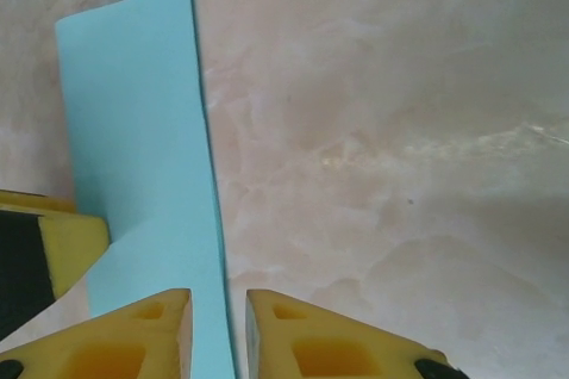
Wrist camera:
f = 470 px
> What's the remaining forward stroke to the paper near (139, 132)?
12.0 cm
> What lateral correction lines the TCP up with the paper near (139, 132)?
Left: 3.4 cm
